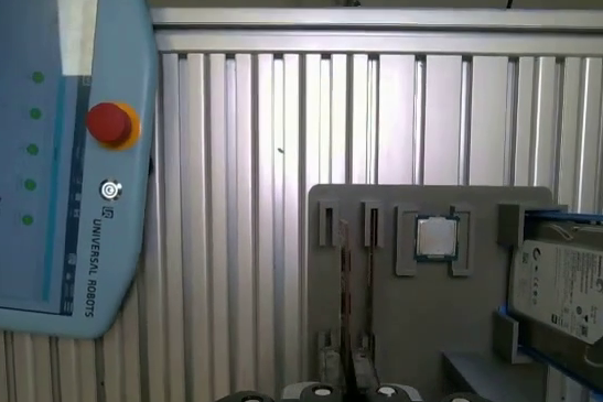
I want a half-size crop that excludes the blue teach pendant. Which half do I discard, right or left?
Left.
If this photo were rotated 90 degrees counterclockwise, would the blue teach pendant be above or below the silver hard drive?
Below.
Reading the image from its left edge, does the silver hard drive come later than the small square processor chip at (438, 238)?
Yes.
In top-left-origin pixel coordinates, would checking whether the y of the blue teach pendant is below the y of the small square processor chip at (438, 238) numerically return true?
Yes.
